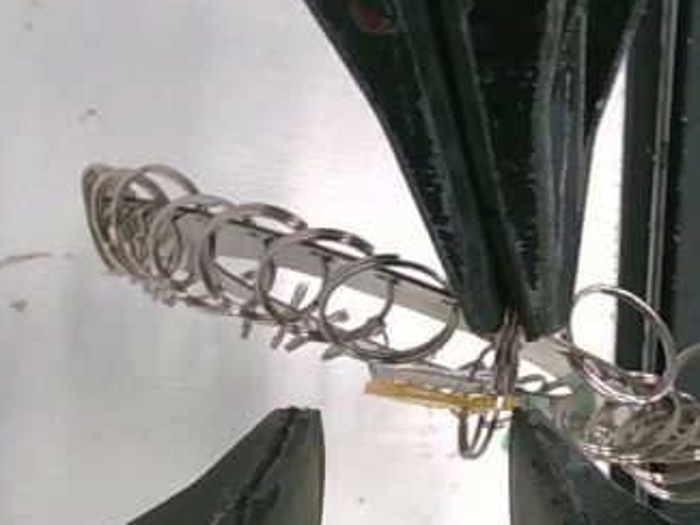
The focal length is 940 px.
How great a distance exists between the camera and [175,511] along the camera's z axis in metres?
0.10

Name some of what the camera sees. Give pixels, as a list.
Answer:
- keyring (253, 254)

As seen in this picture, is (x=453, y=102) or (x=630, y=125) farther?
(x=630, y=125)

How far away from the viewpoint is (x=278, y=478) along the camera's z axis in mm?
108

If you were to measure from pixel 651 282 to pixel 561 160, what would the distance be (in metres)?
0.30

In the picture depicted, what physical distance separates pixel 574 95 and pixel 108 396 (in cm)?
25.1

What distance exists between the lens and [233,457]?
0.12m

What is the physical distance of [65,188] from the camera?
33.8 cm

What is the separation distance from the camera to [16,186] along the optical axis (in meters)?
0.34

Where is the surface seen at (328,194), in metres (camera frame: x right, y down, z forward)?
(-0.007, -0.025, 0.360)

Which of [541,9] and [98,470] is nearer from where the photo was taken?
[541,9]

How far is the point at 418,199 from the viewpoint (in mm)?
119

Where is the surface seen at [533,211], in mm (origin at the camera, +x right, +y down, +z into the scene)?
(23, -6, 115)

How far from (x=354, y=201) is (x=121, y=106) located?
0.09 metres

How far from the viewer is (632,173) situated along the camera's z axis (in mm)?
398

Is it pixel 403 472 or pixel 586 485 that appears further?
pixel 403 472

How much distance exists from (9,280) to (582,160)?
0.25m

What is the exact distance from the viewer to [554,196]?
4.63 inches
